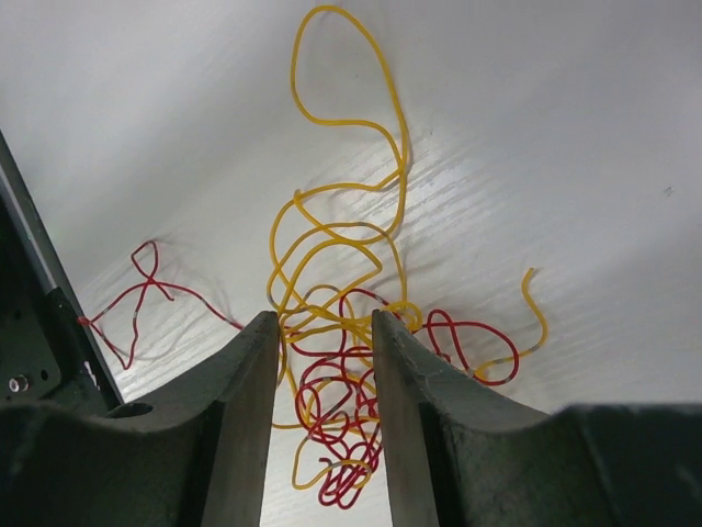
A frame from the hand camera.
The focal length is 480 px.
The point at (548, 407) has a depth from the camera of 177 mm.
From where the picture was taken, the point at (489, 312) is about 182 mm away.
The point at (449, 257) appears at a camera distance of 185 mm.
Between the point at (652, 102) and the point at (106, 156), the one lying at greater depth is the point at (106, 156).
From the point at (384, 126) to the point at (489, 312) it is 83 mm.
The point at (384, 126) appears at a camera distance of 190 mm.
